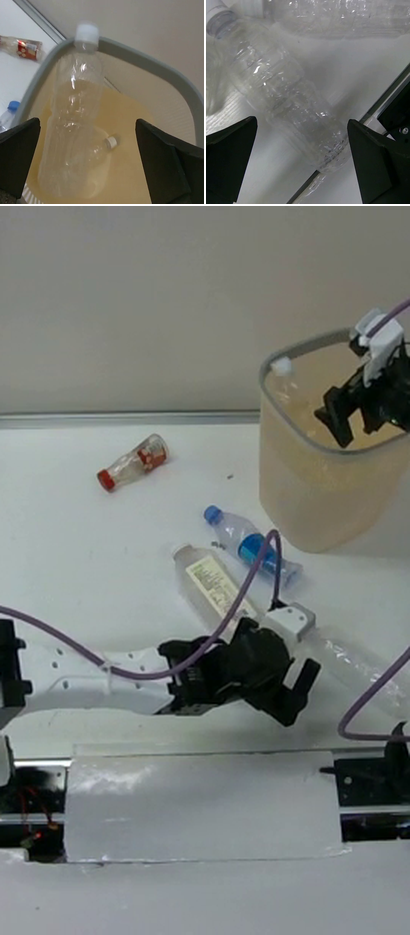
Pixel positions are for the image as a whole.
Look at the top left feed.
**Gripper needs to go left or right to reach the bin at column 191, row 102?**
The answer is right.

**Checking: how far is the bin at column 191, row 102 from my camera right now?**
Close to 26.8 centimetres.

